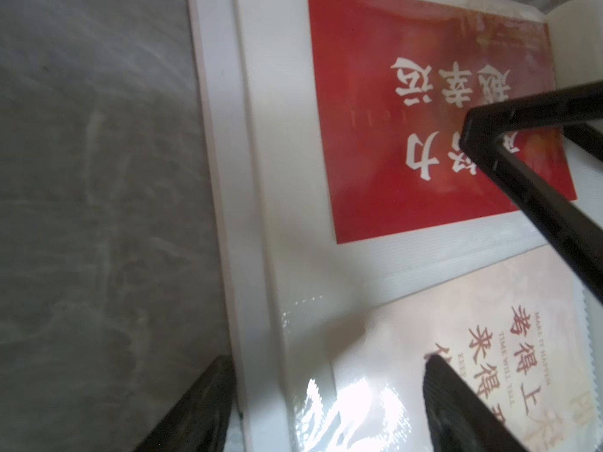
### State the gripper-frame displacement from the fingertips to the album at column 255, row 177. I need it in mm. Roughly is fine. Just the number. Positive means left and up and forward.
26, 50, 36

